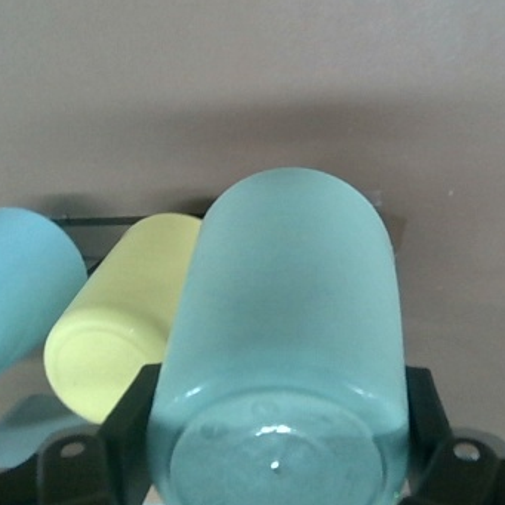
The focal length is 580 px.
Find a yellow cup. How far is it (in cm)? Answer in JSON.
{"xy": [111, 332], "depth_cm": 21.3}
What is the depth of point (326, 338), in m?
0.125
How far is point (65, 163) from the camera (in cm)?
37.1
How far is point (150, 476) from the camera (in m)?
0.134
